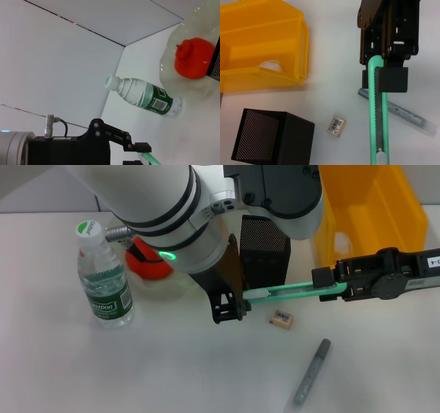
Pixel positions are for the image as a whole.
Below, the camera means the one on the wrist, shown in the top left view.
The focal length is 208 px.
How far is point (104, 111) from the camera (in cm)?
90.7
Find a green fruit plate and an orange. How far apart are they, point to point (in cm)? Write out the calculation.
Green fruit plate: at (170, 80), depth ≈ 47.4 cm
Orange: at (192, 61), depth ≈ 42.7 cm
Difference in the image plane ≈ 5.0 cm
Depth difference = 47.4 - 42.7 = 4.7 cm
Distance = √(difference in the image plane² + depth difference²) = √(5.0² + 4.7²) = 6.9 cm
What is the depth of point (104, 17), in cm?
73.6
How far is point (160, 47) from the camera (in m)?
0.652
